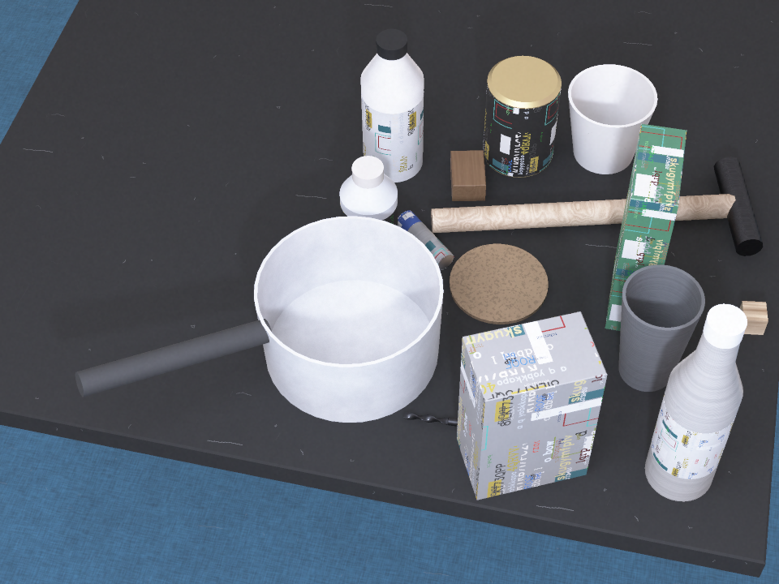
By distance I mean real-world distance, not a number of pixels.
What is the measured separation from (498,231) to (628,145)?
6.26 inches

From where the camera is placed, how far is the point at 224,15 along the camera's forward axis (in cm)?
158.9

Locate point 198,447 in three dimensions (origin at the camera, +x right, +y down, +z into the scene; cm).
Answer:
(-17.3, 14.1, 124.1)

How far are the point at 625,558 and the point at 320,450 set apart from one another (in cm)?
99.5

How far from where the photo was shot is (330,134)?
58.01 inches

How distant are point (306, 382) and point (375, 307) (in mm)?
144

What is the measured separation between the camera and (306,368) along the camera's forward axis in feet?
3.919

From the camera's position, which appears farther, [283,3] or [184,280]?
[283,3]

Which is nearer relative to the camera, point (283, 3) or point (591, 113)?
point (591, 113)

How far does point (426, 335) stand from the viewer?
1.202 m

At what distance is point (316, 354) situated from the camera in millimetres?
1296

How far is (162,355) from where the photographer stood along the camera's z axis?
116.6 centimetres

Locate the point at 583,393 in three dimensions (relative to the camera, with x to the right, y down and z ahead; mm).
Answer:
(156, 82, 1104)

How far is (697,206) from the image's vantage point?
1.376 metres

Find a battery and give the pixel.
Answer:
(427, 238)

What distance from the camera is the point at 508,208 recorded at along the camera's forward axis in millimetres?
1375

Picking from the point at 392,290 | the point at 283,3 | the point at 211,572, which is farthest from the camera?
the point at 211,572

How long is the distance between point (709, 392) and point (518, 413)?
0.152 m

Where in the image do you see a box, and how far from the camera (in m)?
(528, 404), 1.096 m
